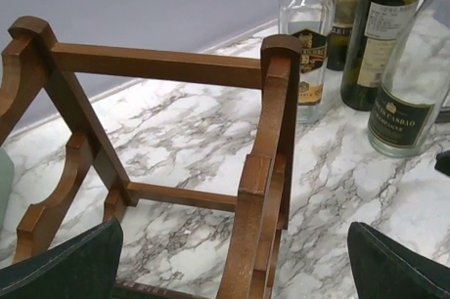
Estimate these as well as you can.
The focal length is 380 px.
the wine rack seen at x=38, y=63 camera distance = 31.1 cm
lateral correction for the wine rack = Left
